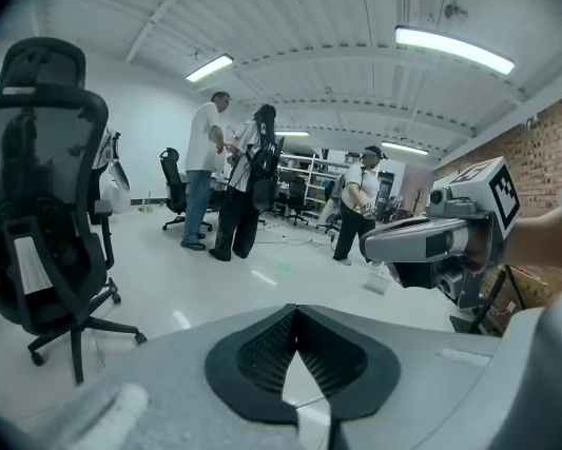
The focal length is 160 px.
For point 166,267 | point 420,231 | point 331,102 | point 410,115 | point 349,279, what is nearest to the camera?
point 420,231

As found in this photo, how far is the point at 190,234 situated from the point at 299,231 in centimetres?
205.8

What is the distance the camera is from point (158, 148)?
8.852ft

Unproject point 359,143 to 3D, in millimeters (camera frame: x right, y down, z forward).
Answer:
(2301, -2459, 4171)

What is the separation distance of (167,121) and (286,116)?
124.13 inches

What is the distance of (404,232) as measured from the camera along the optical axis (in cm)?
12.0

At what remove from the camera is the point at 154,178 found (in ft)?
9.41

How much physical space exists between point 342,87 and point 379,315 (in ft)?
11.49

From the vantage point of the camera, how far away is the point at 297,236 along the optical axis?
2766 millimetres

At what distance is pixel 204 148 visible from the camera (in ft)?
4.54

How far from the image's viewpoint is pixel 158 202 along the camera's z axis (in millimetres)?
3114

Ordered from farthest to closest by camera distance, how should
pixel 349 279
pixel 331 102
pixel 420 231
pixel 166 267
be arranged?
pixel 331 102 > pixel 349 279 > pixel 166 267 > pixel 420 231

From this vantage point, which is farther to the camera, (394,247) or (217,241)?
(217,241)

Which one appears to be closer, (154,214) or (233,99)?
(154,214)

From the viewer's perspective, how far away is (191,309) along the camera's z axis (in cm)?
85.7

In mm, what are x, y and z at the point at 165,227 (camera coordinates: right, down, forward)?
(-1561, 22, 1912)

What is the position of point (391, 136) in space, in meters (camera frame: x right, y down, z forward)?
(2.943, -2.429, 3.425)

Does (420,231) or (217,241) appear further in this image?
(217,241)

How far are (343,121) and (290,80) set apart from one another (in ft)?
6.24

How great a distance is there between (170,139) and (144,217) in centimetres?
181.2

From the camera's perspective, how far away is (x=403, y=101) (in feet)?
6.39

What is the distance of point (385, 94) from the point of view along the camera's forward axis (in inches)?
78.05

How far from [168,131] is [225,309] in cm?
368.0
